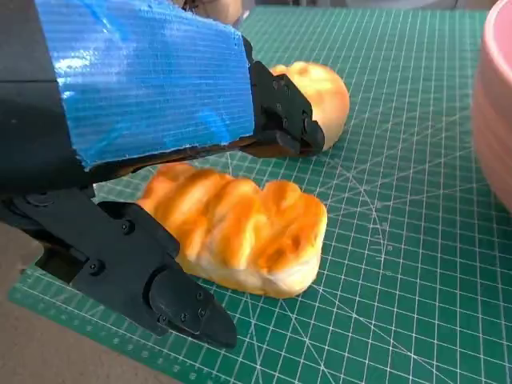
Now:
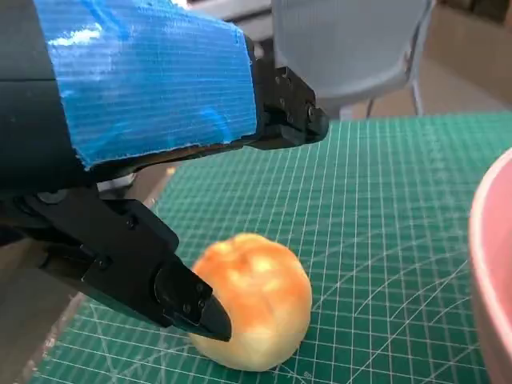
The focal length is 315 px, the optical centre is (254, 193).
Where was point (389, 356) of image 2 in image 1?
[398, 154]
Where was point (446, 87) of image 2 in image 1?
hidden
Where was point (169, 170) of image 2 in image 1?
hidden
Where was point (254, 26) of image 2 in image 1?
out of view
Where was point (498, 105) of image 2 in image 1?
out of view
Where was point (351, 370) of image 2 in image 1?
[369, 160]
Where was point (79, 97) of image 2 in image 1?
on the gripper
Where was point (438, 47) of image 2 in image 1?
out of view
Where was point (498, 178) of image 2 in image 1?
out of view
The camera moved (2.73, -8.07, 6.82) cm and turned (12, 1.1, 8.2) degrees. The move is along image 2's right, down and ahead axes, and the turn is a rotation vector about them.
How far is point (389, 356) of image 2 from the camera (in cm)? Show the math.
In image 1: (398, 154)
Lens distortion: small
With the camera's turn undone = (398, 154) rotated by (-12, -1.1, -8.2) degrees = (387, 201)
Disparity in y = 201 - 356 = -155 px
Pixels from centre = 201 - 193 = 8 px
Depth = (focal length * move down - pixels from centre * move ahead) / disparity = (315 * (-8.07) - 8 * 6.82) / (-155) = (-2542.05 - 54.56) / (-155) = -2596.61 / (-155) = 16.8 cm
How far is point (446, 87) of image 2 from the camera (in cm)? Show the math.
In image 1: hidden, so can't triangulate
Estimated depth: about 173.2 cm
